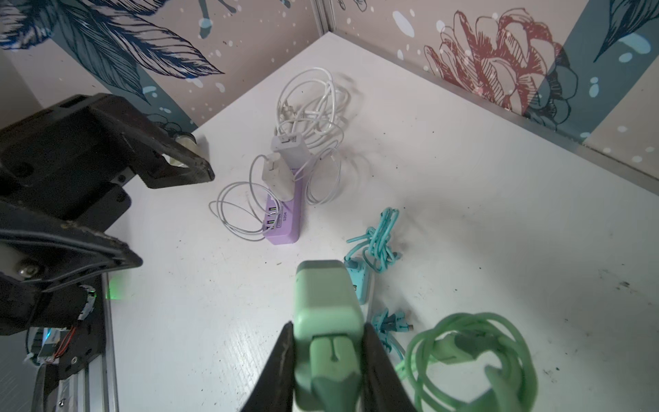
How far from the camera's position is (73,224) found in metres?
0.109

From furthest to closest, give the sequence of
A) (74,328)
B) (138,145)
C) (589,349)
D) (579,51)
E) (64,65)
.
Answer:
1. (64,65)
2. (74,328)
3. (579,51)
4. (589,349)
5. (138,145)

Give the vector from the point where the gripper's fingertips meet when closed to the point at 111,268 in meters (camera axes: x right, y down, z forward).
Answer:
(-0.116, -0.018, 0.028)

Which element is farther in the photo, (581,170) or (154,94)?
(154,94)

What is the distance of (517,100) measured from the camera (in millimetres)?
385

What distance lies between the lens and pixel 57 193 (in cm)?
14.0

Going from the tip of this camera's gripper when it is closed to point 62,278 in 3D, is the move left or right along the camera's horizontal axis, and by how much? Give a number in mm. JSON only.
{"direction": "left", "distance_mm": 150}

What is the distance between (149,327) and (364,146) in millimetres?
456

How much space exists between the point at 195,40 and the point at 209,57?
4.1 cm

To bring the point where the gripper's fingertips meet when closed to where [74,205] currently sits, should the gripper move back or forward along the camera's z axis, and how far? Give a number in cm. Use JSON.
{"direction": "forward", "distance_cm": 5.5}

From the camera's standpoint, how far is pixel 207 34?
54.2 centimetres

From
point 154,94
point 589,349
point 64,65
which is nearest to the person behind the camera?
point 589,349

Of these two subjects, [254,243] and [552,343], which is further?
[254,243]

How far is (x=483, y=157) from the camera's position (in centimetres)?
35.3

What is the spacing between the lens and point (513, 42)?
1.136 feet

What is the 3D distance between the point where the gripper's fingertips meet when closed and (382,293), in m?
0.228

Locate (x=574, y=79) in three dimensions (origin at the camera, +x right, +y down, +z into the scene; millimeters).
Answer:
(338, -158, 315)

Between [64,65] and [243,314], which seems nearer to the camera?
[243,314]

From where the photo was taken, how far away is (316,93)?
52.7 cm

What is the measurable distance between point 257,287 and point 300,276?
28.5 cm

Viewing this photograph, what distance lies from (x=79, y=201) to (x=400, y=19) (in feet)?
1.897

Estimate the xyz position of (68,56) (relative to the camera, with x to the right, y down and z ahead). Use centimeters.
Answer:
(-49.8, -26.3, 44.1)

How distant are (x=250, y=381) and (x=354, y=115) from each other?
0.441 m

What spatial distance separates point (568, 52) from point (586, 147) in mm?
131

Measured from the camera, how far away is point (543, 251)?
27.8 cm

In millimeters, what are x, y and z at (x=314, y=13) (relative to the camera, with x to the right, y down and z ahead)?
(-36, -496, 646)

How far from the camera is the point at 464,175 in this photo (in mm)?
347
